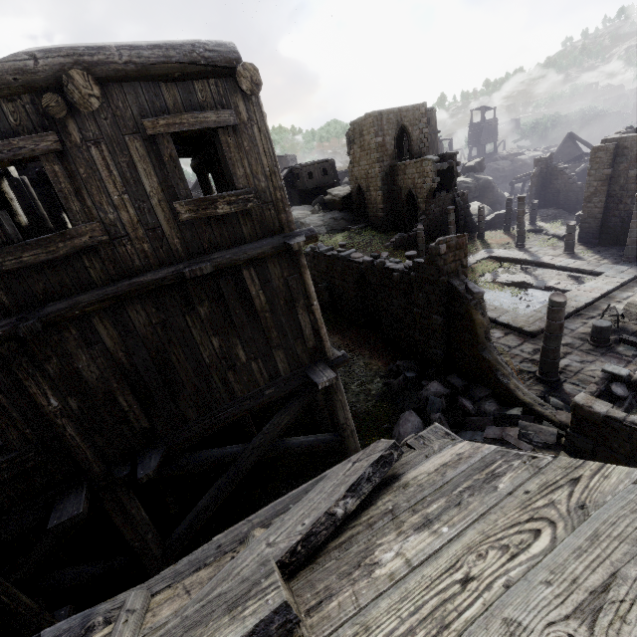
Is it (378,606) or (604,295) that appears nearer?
(378,606)

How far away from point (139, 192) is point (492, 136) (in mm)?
71393

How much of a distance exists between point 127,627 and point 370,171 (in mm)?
34145

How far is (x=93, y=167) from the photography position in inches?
173

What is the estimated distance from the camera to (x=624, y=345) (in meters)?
12.7

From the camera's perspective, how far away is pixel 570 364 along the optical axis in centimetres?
1241

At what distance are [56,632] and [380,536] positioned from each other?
230 cm

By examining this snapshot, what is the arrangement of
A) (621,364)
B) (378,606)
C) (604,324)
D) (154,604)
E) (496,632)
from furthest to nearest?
(604,324) > (621,364) > (154,604) > (378,606) > (496,632)

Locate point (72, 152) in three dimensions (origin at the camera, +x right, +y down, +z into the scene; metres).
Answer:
(-3.29, -2.21, 4.25)

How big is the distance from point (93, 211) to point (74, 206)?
21 cm

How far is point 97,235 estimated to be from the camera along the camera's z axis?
4543 millimetres

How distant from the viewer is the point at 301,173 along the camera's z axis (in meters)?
42.6

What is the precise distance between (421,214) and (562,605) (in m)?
30.1

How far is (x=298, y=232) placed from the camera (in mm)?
5910

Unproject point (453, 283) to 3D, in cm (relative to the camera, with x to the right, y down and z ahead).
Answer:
(446, -117, 1052)

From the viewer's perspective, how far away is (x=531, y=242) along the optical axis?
26062 millimetres

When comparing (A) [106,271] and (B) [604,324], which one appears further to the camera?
(B) [604,324]

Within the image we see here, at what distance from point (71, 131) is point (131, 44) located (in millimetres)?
1447

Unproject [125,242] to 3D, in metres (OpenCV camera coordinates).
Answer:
(-2.89, -1.14, 4.78)

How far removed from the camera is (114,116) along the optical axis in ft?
14.3

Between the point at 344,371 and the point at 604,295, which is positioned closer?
the point at 344,371

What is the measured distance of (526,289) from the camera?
63.8 feet

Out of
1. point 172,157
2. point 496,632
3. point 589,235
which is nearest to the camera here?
point 496,632
